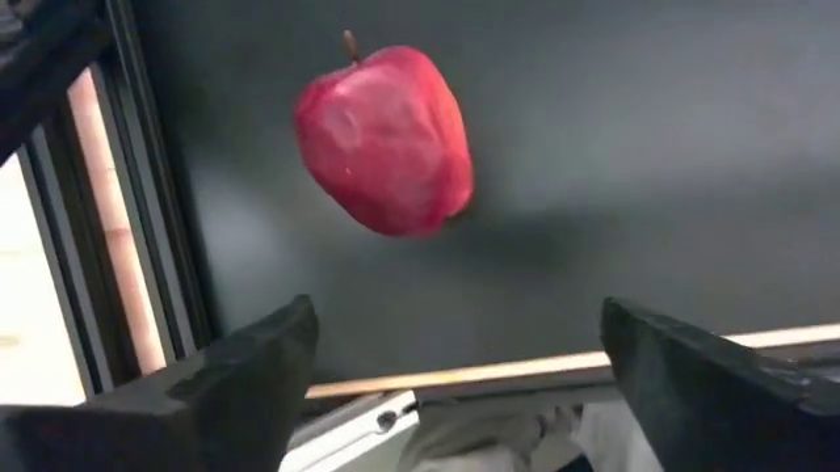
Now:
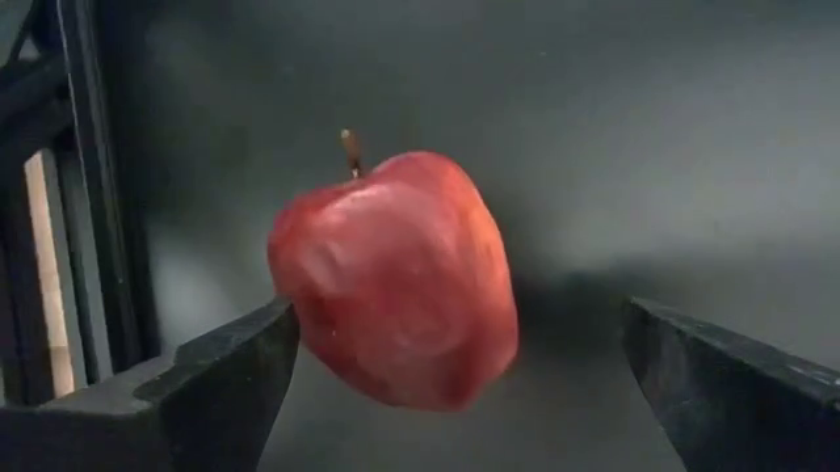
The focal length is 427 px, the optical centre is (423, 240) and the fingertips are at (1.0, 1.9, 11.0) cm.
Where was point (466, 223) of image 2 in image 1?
[434, 93]
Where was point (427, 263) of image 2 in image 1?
[409, 120]
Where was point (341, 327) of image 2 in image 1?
[352, 172]
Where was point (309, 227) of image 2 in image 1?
[325, 99]
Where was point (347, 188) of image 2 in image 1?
[350, 71]
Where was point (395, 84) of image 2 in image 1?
out of view
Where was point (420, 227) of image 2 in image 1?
[403, 95]
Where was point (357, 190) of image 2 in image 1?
[357, 72]
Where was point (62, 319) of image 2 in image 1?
[122, 206]
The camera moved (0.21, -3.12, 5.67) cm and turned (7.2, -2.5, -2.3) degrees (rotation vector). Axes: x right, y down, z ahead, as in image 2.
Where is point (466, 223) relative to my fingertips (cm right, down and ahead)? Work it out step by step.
Match in image 1: (434, 93)
Lens distortion: small
With the camera's turn undone = (434, 93) rotated by (-7.2, 2.5, 2.3) degrees = (457, 151)
Disparity in y = 151 - 223 = -72 px
Pixels from centre = 151 - 240 = -89 px
Depth = (focal length · move down - pixels from centre · move ahead) / disparity = (427 · (-3.12) - (-89) · 5.67) / (-72) = (-1332.24 - (-504.63)) / (-72) = -827.61 / (-72) = 11.5 cm
Right of the camera = (x - centre x) · depth / focal length = (466 - 423) · 11.5 / 427 = 1.2 cm
Down from the camera = (y - centre y) · depth / focal length = (223 - 240) · 11.5 / 427 = -0.5 cm
Offset = (right, down, depth) - fingertips = (1.2, -0.5, 11.5) - (1.0, 1.9, 11.0) = (0.2, -2.4, 0.5) cm
Is that point where the fingertips would close? no
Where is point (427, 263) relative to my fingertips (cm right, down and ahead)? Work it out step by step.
Match in image 1: (409, 120)
Lens distortion: small
With the camera's turn undone = (409, 120) rotated by (-7.2, 2.5, 2.3) degrees = (431, 176)
Disparity in y = 176 - 263 = -87 px
Pixels from centre = 176 - 240 = -64 px
Depth = (focal length · move down - pixels from centre · move ahead) / disparity = (427 · (-3.12) - (-64) · 5.67) / (-87) = (-1332.24 - (-362.88)) / (-87) = -969.36 / (-87) = 11.1 cm
Right of the camera = (x - centre x) · depth / focal length = (427 - 423) · 11.1 / 427 = 0.1 cm
Down from the camera = (y - centre y) · depth / focal length = (263 - 240) · 11.1 / 427 = 0.6 cm
Offset = (right, down, depth) - fingertips = (0.1, 0.6, 11.1) - (1.0, 1.9, 11.0) = (-0.9, -1.3, 0.1) cm
Is that point where the fingertips would close? maybe
